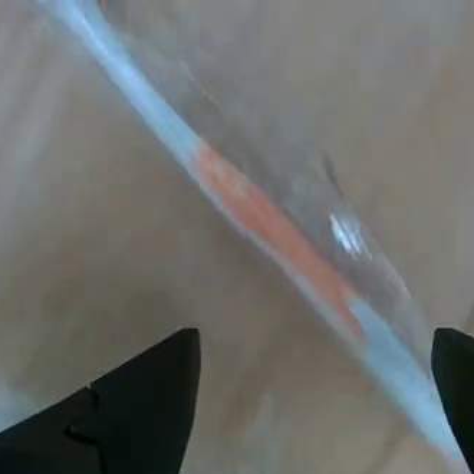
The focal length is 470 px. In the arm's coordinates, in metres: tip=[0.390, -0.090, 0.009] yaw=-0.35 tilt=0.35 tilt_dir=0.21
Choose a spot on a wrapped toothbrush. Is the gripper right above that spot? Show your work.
Wrapped toothbrush: pixel (277, 237)
Going straight down, the gripper lands at: (295, 327)
Offset right in the picture ≈ -0.004 m
Offset up in the picture ≈ 0.024 m
Picture right, in the arm's axes = (cos(yaw), sin(yaw)) = (cos(-0.35), sin(-0.35)) = (0.939, -0.343)
Picture up, in the arm's axes = (-sin(yaw), cos(yaw)) = (0.343, 0.939)
Move = offset right × picture right + offset up × picture up = -0.004 × (0.939, -0.343) + 0.024 × (0.343, 0.939) = (0.004, 0.024) m
New position = tip + move = (0.390, -0.090) + (0.004, 0.024) = (0.394, -0.066) m
Length of the move = √(0.004² + 0.024²) = 0.024 m
Lined up (within 0.02 m)? 0.024 ≥ 0.02, so no
